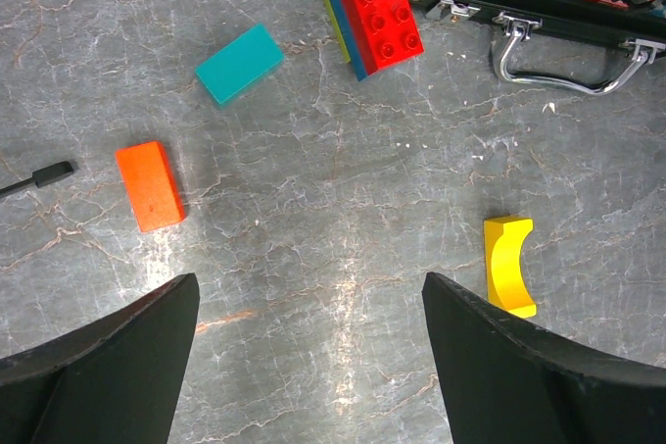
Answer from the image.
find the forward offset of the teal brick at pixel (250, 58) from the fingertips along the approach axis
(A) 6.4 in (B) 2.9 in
A
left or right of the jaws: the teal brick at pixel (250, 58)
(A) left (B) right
A
